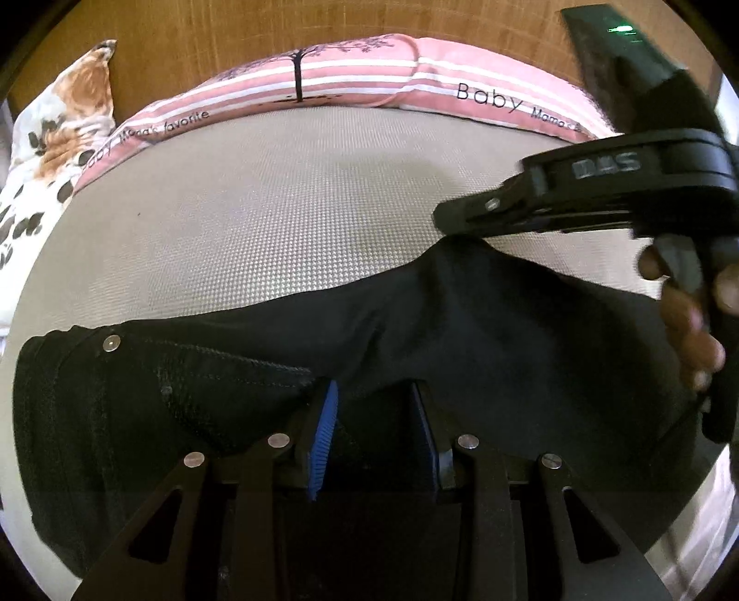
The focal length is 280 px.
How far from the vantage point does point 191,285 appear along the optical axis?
0.539 ft

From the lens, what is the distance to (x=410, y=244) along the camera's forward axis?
18.6cm

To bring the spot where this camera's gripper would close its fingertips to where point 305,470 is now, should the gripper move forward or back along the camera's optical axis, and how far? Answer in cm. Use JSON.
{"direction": "back", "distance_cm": 6.4}

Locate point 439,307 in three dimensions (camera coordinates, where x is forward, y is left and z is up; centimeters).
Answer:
(14.4, -3.5, 0.3)

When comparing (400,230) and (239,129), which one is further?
(239,129)

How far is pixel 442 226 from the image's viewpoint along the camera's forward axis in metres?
0.153

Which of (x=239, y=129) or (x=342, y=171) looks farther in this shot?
(x=239, y=129)

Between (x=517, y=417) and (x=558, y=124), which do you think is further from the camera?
(x=558, y=124)

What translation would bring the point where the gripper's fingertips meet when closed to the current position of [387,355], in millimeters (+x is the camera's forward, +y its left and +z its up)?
(1, -8, 15)

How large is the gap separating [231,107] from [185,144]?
0.075 metres

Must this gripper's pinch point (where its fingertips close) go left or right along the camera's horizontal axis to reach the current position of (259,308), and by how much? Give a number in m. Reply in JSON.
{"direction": "left", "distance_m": 0.055}

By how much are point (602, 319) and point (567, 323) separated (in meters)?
0.035

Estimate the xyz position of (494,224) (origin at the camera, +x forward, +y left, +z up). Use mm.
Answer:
(124, -60, 43)

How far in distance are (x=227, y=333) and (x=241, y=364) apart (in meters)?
0.020

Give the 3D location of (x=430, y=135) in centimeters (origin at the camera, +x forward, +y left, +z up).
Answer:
(26.3, -6.5, 19.3)

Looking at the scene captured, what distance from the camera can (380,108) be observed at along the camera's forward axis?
0.951ft

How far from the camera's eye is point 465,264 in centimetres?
15.3

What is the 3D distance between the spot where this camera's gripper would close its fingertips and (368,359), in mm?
13

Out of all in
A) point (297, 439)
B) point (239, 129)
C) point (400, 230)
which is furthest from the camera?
point (239, 129)

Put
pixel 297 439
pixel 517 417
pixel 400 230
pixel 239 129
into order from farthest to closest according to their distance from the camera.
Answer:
1. pixel 239 129
2. pixel 400 230
3. pixel 517 417
4. pixel 297 439

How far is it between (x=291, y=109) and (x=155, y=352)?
326 mm

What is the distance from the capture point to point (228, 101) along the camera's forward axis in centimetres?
24.8

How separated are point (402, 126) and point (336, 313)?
0.817 ft

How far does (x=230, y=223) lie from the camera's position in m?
0.190

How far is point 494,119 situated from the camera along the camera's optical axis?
0.946ft

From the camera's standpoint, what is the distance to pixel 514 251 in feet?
0.613

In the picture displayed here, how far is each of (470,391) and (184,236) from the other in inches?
8.90
